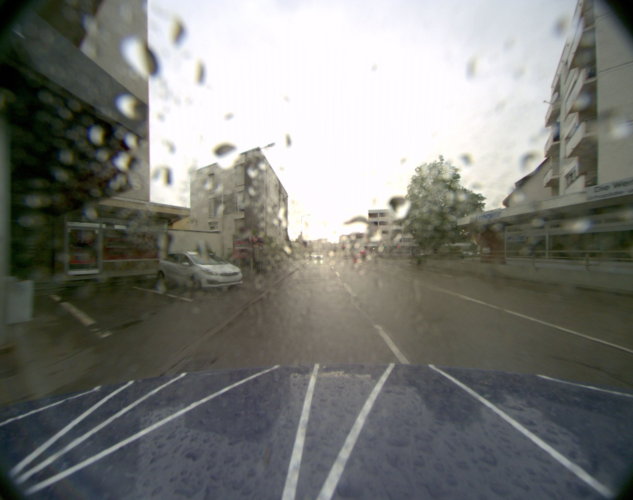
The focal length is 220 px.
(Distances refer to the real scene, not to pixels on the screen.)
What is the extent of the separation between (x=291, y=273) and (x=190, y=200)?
70.1 feet

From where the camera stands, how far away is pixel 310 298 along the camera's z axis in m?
7.68

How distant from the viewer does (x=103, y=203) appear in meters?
3.73

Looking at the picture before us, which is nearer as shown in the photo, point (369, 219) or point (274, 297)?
point (274, 297)

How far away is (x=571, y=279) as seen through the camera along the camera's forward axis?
395 inches

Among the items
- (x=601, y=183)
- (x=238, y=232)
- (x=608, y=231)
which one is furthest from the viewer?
(x=238, y=232)

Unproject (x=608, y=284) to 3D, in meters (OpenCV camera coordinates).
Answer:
(11.44, 1.26, 8.75)

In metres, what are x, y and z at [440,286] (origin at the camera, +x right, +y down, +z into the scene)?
(5.52, 1.51, 9.99)

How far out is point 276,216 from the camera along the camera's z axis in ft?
97.2

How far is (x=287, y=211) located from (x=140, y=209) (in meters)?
29.4

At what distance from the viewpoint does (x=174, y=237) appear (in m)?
21.3

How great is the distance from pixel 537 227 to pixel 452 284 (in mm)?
7800

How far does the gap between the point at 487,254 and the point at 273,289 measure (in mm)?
17254

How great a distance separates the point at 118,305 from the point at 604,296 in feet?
55.7

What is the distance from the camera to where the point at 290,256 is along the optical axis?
29621mm

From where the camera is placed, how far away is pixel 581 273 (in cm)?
968

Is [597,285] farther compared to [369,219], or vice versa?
[369,219]

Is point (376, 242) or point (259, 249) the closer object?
point (259, 249)

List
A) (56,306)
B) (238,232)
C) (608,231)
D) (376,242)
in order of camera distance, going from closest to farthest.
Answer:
(56,306)
(608,231)
(238,232)
(376,242)

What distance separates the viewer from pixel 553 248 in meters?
12.6

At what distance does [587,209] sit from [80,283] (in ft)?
72.6

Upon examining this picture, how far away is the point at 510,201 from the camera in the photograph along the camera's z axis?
24.4 metres

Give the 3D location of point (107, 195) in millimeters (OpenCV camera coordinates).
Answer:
(-3628, -985, 3826)
